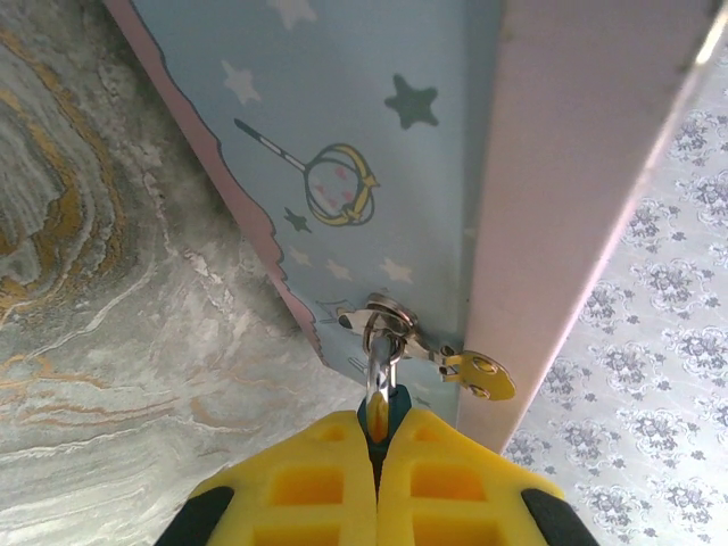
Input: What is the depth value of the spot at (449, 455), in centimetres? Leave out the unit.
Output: 7.2
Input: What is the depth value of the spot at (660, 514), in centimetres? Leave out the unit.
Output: 55.0
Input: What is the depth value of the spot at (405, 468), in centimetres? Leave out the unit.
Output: 6.9
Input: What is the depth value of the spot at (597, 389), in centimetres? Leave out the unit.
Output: 58.4
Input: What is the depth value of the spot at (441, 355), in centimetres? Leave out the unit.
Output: 9.3
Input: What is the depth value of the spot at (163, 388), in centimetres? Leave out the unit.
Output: 12.6
